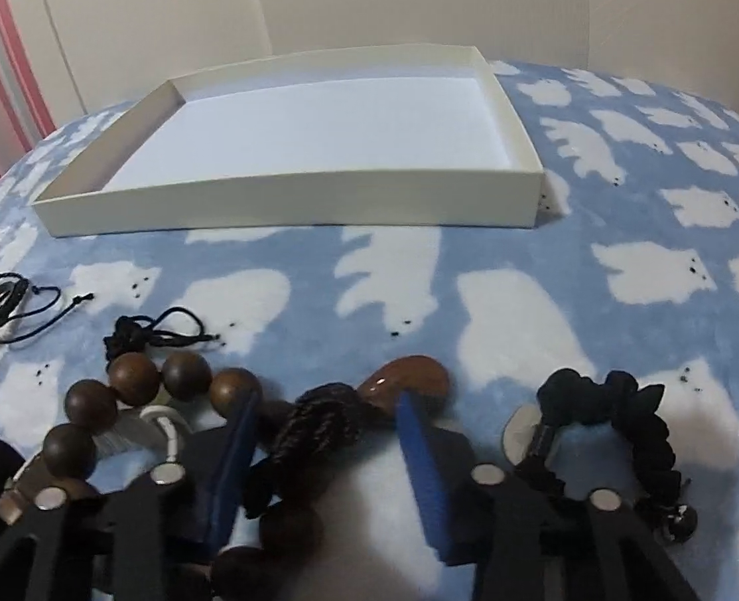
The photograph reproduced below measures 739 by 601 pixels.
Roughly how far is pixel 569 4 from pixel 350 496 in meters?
0.536

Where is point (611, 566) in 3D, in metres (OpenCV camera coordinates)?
(0.045, 0.047, 0.052)

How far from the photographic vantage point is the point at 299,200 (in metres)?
0.196

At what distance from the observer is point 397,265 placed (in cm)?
18.7

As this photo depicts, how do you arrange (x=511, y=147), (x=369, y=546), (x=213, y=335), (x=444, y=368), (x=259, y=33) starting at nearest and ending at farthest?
(x=369, y=546), (x=444, y=368), (x=213, y=335), (x=511, y=147), (x=259, y=33)

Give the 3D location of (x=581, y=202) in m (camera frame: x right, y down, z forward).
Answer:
(0.125, -0.056, 0.210)

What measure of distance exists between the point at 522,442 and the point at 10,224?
0.426 m

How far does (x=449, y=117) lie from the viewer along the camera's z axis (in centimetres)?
28.9

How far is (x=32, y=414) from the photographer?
0.456 feet

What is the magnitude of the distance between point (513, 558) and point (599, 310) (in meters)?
0.132

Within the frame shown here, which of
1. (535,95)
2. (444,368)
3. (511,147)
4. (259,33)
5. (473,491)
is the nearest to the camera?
(473,491)

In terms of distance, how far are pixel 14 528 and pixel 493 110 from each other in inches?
13.18

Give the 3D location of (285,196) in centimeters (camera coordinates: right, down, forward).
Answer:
(-4.1, -5.2, 19.4)

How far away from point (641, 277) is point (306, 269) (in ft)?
0.543

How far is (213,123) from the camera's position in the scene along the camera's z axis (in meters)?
0.326

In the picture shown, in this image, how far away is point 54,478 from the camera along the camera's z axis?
0.291ft

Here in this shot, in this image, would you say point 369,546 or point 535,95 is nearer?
point 369,546

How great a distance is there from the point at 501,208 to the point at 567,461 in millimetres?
122

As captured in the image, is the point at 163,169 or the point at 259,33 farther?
the point at 259,33

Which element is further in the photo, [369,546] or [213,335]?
[213,335]

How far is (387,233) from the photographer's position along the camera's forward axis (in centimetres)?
20.3

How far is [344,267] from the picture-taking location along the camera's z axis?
0.618ft

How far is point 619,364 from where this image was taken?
14.0 centimetres
